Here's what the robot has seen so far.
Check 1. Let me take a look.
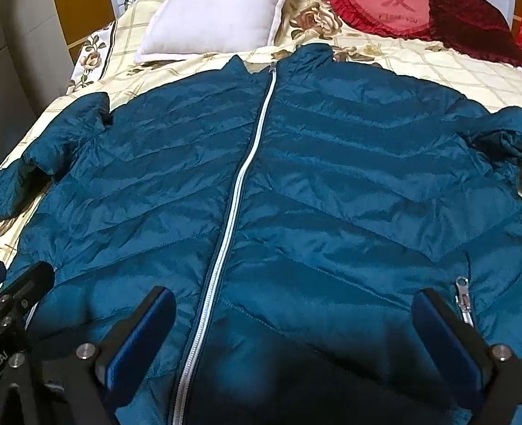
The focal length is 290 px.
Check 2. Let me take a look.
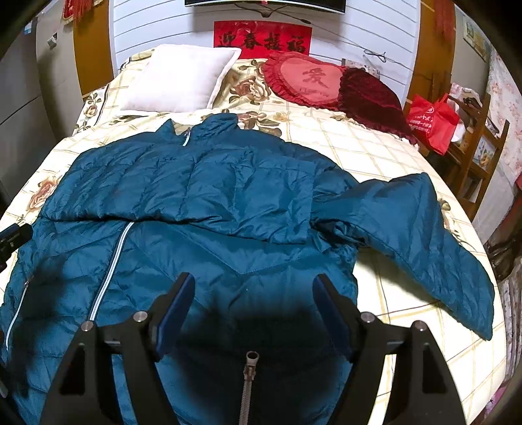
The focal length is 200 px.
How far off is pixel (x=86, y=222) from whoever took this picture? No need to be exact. It's about 22 cm away.
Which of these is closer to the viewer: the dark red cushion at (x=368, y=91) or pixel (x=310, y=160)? I'd say pixel (x=310, y=160).
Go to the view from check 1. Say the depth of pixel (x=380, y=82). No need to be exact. Depth: 34 cm.
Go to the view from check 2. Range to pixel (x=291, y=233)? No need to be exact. Looks like 21 cm.
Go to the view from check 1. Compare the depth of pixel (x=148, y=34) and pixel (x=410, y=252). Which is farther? Pixel (x=148, y=34) is farther.
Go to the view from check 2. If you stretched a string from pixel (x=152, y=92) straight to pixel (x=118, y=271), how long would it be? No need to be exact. It comes to 67 cm.
